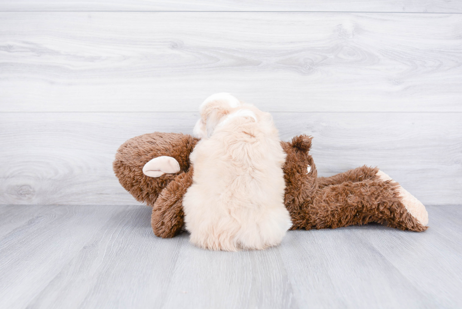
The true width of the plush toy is 155 millimetres.
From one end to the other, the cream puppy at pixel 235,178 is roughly 239 millimetres.
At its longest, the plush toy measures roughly 553 millimetres.
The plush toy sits 756 millimetres from the camera.
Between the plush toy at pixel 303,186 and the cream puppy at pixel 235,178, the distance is 150 millimetres.
